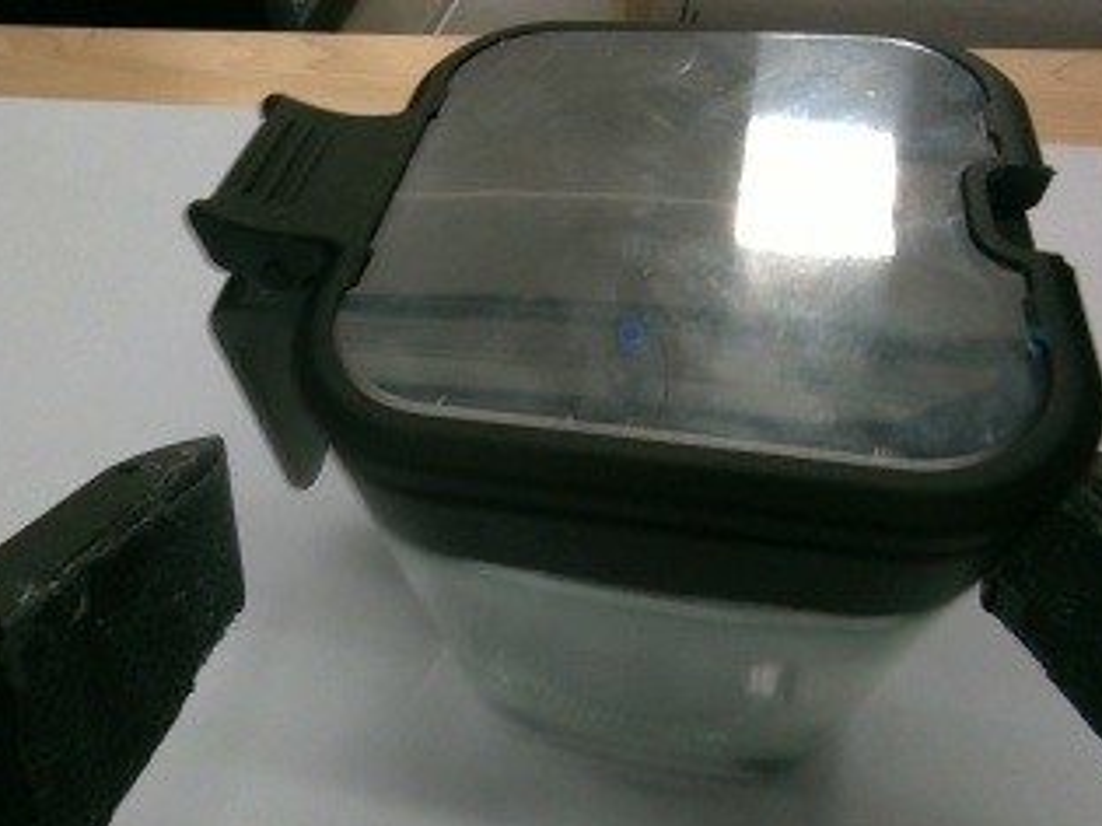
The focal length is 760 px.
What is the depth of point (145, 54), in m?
0.338
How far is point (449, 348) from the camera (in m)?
0.073
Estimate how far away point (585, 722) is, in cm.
12.4
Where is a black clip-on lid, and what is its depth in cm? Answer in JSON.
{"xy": [683, 264], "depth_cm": 7.6}
